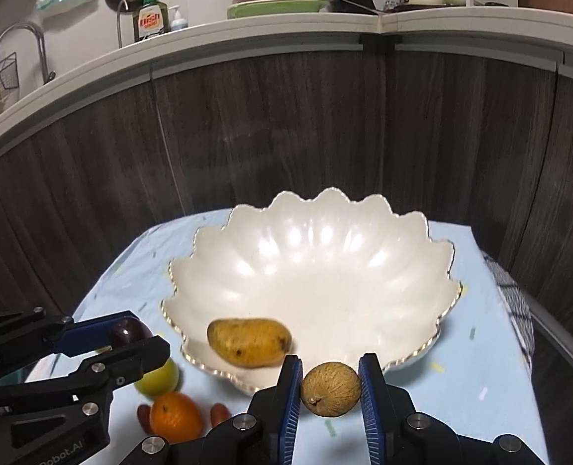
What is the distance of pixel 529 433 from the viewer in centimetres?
14.4

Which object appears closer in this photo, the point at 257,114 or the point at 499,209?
the point at 499,209

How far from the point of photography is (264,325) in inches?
9.94

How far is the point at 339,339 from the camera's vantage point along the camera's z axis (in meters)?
0.27

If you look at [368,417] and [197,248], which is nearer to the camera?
[368,417]

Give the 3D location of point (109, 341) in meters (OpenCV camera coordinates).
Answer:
(-0.105, 0.057, 0.149)

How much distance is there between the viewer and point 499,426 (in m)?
0.16

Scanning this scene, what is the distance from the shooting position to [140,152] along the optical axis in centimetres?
50.7

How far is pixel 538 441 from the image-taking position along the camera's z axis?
0.440ft

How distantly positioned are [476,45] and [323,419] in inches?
19.40

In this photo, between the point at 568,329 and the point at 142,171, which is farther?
the point at 142,171

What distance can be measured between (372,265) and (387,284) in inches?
1.36

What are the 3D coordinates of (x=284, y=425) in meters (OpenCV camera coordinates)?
(-0.002, 0.053, 0.073)

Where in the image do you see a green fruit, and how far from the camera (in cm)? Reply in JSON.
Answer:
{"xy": [158, 378], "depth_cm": 23.2}

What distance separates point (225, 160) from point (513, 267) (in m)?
0.52

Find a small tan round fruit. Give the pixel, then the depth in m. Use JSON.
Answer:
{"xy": [330, 389], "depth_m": 0.094}

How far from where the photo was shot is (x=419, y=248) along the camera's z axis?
0.999 ft

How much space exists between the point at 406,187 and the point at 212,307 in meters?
0.46

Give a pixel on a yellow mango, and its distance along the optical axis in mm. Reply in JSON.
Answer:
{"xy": [249, 342], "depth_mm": 236}

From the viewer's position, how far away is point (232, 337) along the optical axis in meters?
0.24
